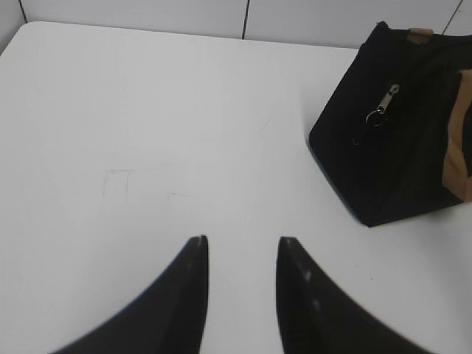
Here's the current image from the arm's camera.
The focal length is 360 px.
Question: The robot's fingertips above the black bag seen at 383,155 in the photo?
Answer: No.

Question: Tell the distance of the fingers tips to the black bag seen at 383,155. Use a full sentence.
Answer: The distance from the fingertips to the black bag seen at 383,155 is 26.6 cm.

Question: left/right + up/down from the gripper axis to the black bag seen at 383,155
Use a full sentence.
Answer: To center the black bag seen at 383,155 on the tool axis, the gripper moves 13.4 cm right and 3.9 cm down.

